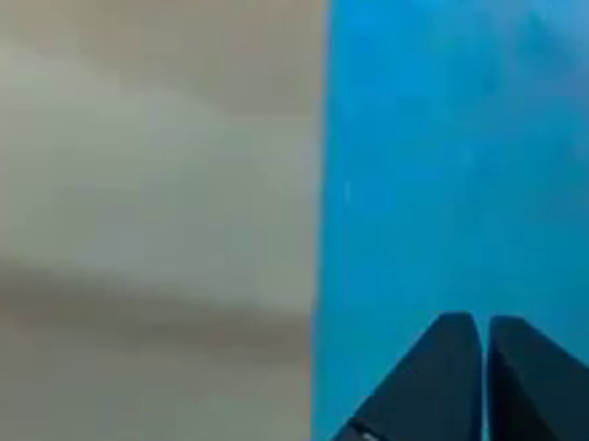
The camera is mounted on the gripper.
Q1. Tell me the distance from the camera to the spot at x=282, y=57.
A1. 21.6 cm.

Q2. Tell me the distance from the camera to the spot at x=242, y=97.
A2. 20.9 cm.

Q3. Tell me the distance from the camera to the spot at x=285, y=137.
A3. 21.3 cm.

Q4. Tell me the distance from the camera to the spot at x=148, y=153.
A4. 19.6 cm.

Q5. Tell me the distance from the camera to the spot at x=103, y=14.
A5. 19.5 cm.

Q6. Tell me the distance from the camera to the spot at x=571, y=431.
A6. 7.1 cm.

